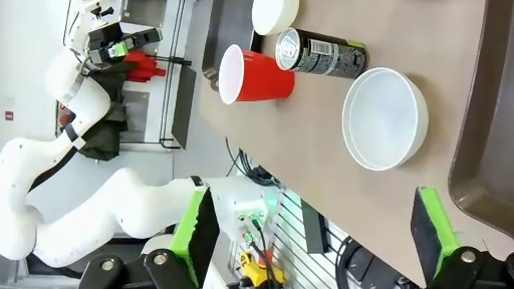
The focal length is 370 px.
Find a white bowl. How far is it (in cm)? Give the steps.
Position in the image: (386, 115)
Opposite edges: (385, 68), (385, 170)
Apparent size = 170 - 68 = 102 px
Actual size ≈ 11.3 cm
Depth = focal length × actual size / apparent size = 370 × 11.3 / 102 = 41.0 cm
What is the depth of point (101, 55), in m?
0.661
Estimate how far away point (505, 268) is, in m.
0.087
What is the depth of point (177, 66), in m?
3.999
